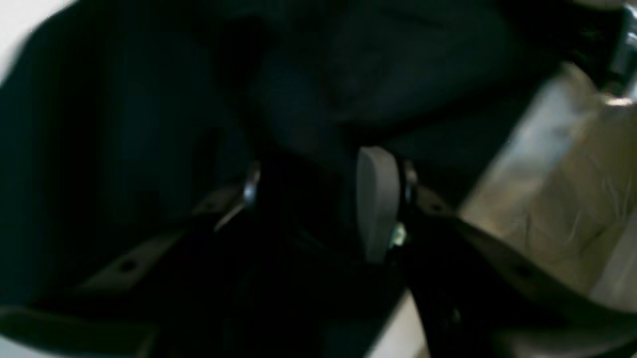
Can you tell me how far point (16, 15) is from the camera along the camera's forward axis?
12.9cm
